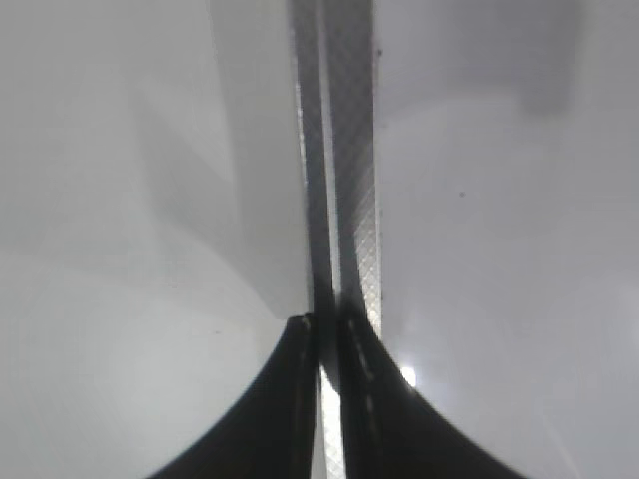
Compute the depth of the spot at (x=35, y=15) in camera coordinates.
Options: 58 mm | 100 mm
100 mm
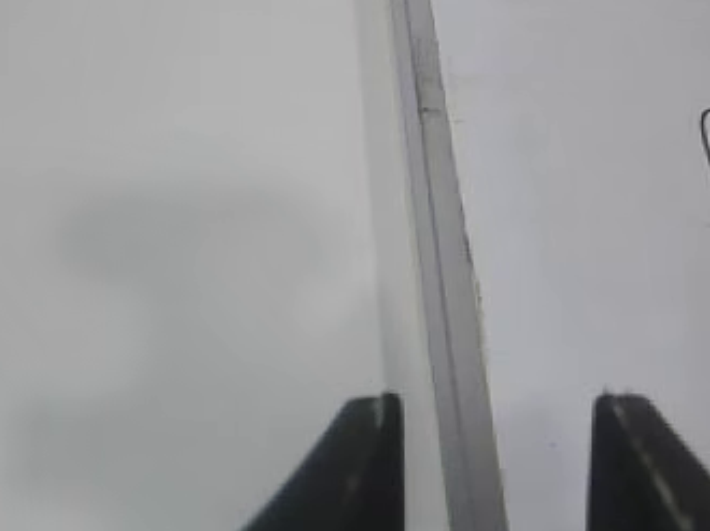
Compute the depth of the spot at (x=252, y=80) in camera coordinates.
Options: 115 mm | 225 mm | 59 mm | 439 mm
439 mm
